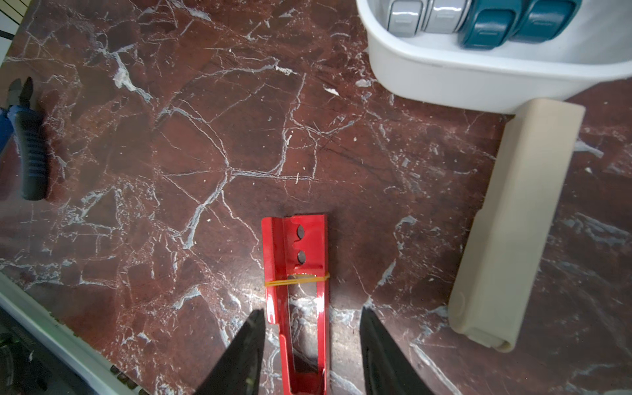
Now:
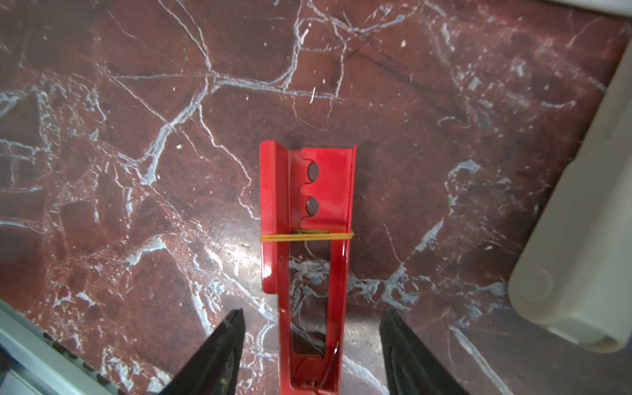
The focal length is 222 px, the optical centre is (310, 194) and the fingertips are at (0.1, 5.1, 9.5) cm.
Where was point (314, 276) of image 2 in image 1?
[307, 309]
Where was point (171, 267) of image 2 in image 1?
[204, 309]
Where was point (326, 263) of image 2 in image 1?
[314, 299]
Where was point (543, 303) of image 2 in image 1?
[461, 317]
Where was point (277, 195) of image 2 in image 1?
[274, 253]
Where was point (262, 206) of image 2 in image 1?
[265, 261]
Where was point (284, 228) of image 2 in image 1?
[282, 275]
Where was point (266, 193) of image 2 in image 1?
[267, 252]
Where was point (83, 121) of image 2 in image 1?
[144, 207]
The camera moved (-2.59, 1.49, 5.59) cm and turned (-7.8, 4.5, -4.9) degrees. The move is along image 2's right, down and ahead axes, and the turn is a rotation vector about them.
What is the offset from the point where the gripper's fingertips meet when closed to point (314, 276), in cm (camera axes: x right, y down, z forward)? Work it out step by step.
In image 1: (307, 309)
Lens distortion: small
Corrected for the turn = (307, 309) rotated by (7.8, -4.5, 4.9) degrees = (282, 272)
Disparity in x = 282 - 314 = -32 px
Pixels from centre = 282 - 310 = -28 px
Depth = (focal length × move right - pixels from centre × move ahead) / disparity = (222 × (-2.59) - (-28) × 5.59) / (-32) = (-574.98 - (-156.52)) / (-32) = -418.46 / (-32) = 13.1 cm
Right of the camera ≈ 0.2 cm
Down from the camera ≈ 4.5 cm
From the fingertips = (right, down, depth) - fingertips = (0.2, 4.5, 13.1) - (0.1, 5.1, 9.5) = (0.1, -0.6, 3.6) cm
Would the fingertips close on that exact spot? no
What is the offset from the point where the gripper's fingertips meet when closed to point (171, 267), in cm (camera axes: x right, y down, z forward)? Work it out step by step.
In image 1: (204, 309)
Lens distortion: small
Corrected for the turn = (204, 309) rotated by (7.8, -4.5, 4.9) degrees = (180, 267)
Disparity in x = 180 - 171 = 9 px, too small to triangulate
Depth by eye ≈ 14.5 cm
Right of the camera ≈ -9.1 cm
Down from the camera ≈ 4.4 cm
From the fingertips = (right, down, depth) - fingertips = (-9.1, 4.4, 14.5) - (0.1, 5.1, 9.5) = (-9.2, -0.7, 5.0) cm
Would the fingertips close on that exact spot? no
